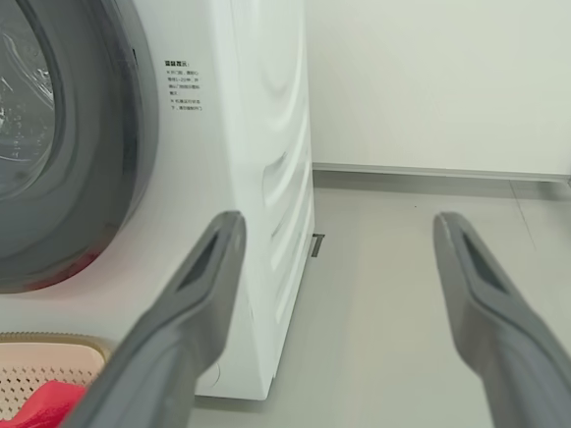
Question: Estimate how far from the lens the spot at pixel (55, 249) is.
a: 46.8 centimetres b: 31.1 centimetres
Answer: a

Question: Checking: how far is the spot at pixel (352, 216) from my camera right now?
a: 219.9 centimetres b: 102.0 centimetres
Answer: b

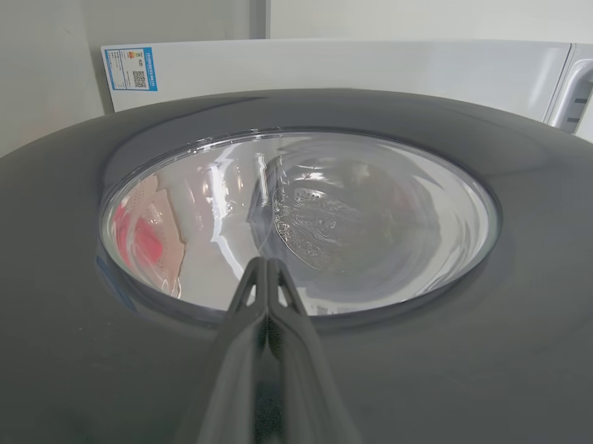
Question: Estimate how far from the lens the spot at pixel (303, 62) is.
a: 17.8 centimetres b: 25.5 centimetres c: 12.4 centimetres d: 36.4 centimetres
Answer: d

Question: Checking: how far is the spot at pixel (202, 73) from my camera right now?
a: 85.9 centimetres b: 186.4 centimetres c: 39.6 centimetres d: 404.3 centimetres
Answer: c

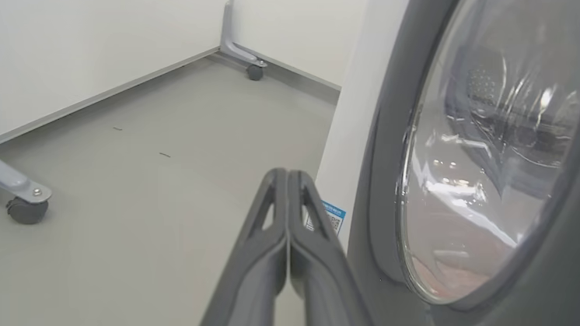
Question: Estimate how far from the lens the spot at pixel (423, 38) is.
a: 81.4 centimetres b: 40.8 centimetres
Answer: b

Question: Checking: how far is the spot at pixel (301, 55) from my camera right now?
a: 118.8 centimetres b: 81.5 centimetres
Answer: a

